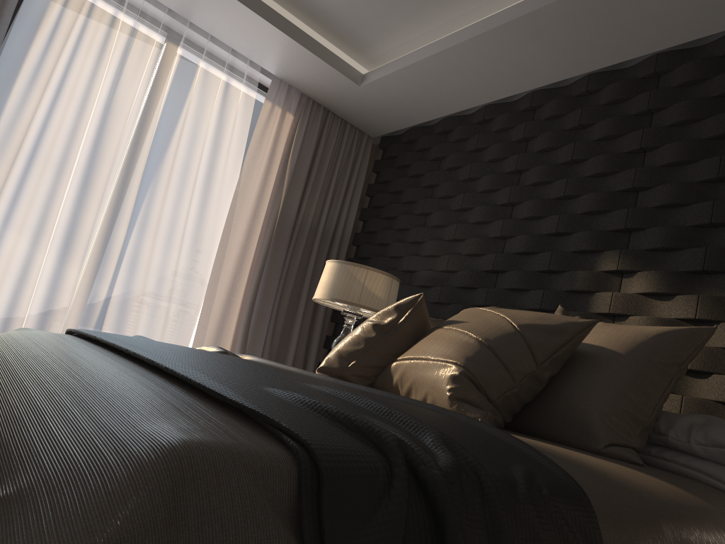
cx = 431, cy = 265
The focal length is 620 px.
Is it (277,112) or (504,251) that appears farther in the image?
(277,112)

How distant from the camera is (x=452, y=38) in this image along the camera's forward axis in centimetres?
341

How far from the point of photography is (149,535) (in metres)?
0.60

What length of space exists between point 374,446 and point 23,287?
316cm

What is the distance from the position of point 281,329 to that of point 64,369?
10.8 ft

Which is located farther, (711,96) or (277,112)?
(277,112)

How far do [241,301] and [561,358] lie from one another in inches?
109

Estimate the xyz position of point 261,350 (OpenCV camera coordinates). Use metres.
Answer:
(-1.14, 0.57, 4.20)

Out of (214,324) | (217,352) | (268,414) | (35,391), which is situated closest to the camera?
(268,414)

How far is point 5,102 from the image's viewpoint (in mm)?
3200

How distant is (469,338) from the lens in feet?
6.23

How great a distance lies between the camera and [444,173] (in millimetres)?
4092

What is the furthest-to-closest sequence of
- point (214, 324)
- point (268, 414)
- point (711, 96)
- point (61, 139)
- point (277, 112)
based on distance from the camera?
point (277, 112)
point (214, 324)
point (61, 139)
point (711, 96)
point (268, 414)

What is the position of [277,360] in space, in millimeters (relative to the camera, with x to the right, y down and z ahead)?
(-1085, 665, 4389)

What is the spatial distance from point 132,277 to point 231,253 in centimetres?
64

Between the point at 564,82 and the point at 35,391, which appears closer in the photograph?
the point at 35,391

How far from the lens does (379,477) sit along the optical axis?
795mm

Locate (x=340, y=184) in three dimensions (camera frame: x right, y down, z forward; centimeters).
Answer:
(-69, -62, 478)

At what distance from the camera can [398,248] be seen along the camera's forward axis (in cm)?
419

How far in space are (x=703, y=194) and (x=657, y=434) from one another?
1.14m

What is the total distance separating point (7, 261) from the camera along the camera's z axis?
127 inches

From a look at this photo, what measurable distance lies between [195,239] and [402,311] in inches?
92.0

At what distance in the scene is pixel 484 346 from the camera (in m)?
1.87
